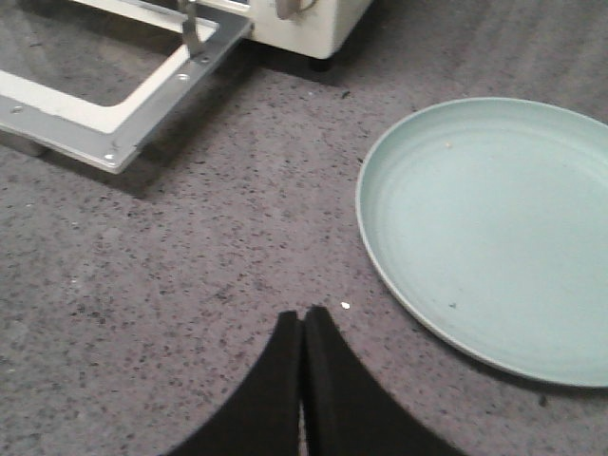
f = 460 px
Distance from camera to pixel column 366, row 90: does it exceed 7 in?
Yes

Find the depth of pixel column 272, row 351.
Around 3.6 in

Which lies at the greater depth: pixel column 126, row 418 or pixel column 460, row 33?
Pixel column 460, row 33

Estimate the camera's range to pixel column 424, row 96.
Around 14.4 in

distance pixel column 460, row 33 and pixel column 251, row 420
Around 17.1 in

